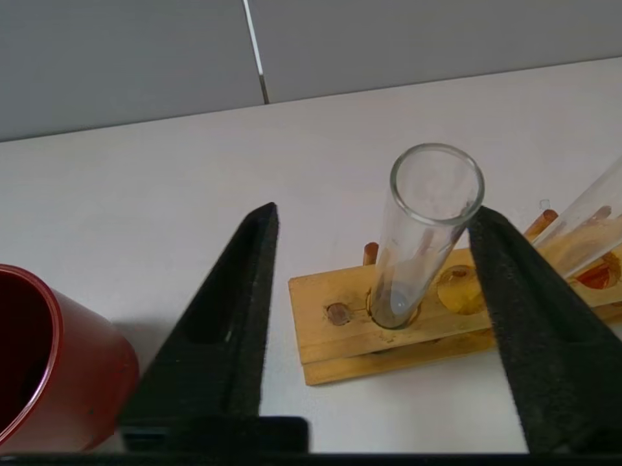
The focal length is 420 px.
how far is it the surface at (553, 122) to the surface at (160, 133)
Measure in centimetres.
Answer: 31.6 centimeters.
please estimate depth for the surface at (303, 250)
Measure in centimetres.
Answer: 28.5 centimeters.
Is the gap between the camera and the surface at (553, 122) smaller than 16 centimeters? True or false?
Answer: False.
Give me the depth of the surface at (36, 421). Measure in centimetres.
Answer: 16.6 centimeters.
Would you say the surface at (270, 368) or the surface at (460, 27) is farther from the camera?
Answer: The surface at (460, 27).
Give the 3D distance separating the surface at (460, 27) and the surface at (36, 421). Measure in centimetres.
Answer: 34.4 centimeters.
